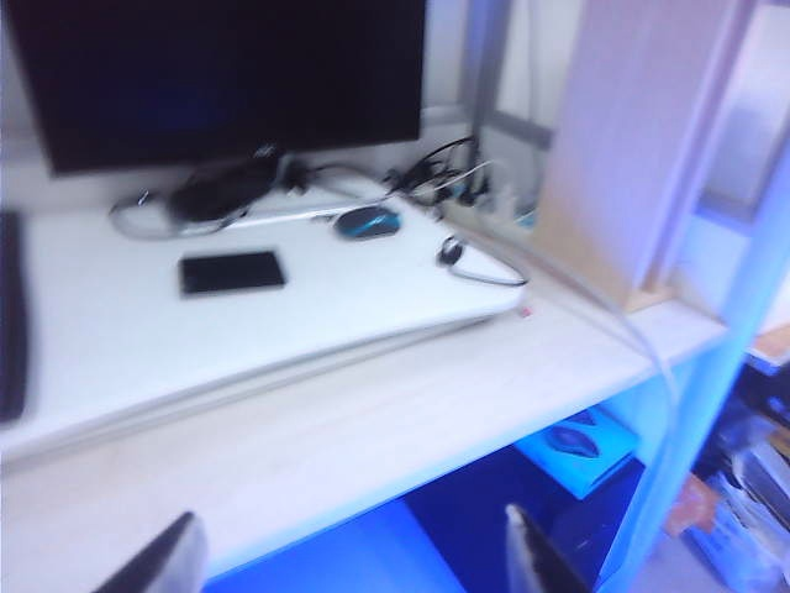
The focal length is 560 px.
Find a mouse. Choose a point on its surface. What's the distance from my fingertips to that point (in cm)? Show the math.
Where the fingertips would meet: at (350, 522), depth ≈ 9.5 cm
Mouse: at (372, 221), depth ≈ 79.5 cm
Forward = object depth - fingertip depth = 79.5 - 9.5 = 70.0 cm
Right of the fingertips ≈ -3.8 cm
Down from the fingertips ≈ -14.6 cm
Total distance = sqrt(forward^2 + right^2 + down^2) = sqrt(70.0^2 + (-3.8)^2 + (-14.6)^2) = 71.6 cm
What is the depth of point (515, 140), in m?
1.052
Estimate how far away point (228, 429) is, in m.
0.552
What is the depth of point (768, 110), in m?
0.690
